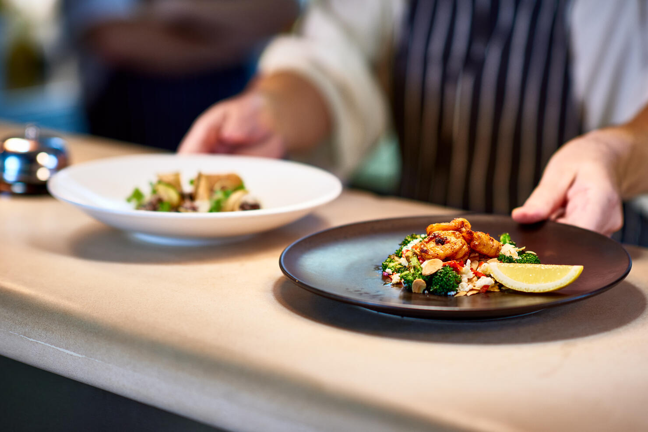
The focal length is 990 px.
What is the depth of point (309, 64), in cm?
152.8
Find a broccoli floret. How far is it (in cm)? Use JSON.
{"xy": [520, 259], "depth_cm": 79.4}
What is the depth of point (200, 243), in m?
0.97
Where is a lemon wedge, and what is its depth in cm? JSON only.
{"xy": [534, 276], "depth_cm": 74.7}
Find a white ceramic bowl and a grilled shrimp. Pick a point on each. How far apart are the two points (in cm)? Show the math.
White ceramic bowl: pixel (140, 170), depth ≈ 113.0 cm
Grilled shrimp: pixel (442, 246), depth ≈ 78.2 cm
Difference in the image plane ≈ 31.1 cm
Depth difference = 113.0 − 78.2 = 34.8 cm
Distance = √(difference in the image plane² + depth difference²) = √(31.1² + 34.8²) = 46.7 cm
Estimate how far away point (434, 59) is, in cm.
153.9
